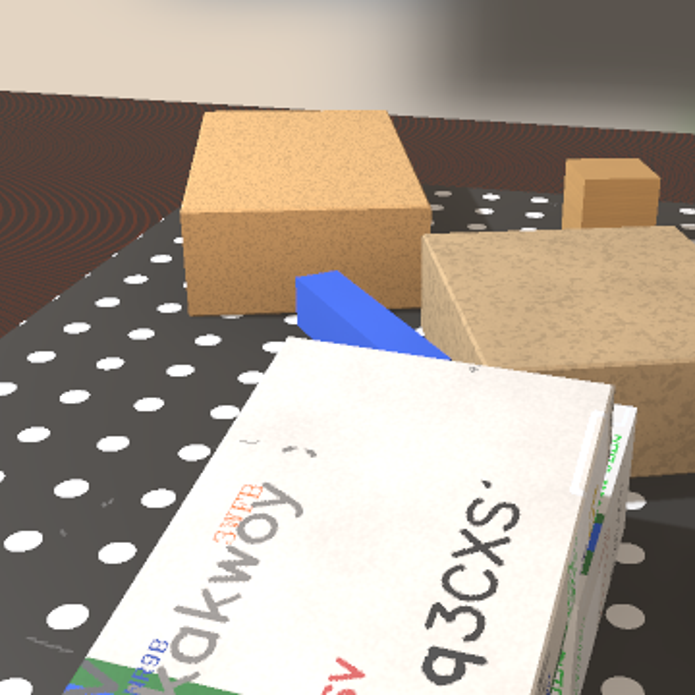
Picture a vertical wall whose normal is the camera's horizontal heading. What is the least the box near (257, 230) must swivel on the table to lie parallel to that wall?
86°
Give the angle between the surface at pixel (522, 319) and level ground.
0°
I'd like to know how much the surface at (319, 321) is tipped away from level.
90°
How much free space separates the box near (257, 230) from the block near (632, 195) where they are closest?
64 millimeters
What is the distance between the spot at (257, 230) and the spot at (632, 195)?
146 millimeters
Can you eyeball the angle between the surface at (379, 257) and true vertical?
0°
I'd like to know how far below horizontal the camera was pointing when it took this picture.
25°
